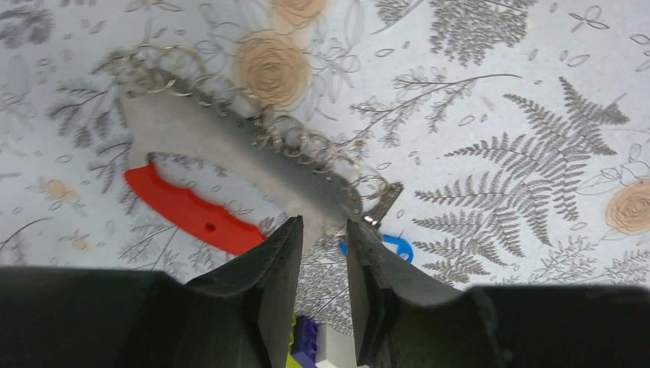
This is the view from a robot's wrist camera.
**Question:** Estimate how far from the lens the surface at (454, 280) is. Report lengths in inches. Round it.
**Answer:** 9

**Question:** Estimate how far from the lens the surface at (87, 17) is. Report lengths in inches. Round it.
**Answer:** 6

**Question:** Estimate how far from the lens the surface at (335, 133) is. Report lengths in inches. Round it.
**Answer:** 7

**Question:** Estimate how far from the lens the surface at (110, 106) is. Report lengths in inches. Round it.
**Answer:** 7

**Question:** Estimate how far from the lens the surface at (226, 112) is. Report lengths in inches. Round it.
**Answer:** 7

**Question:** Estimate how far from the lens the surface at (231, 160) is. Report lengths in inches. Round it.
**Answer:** 8

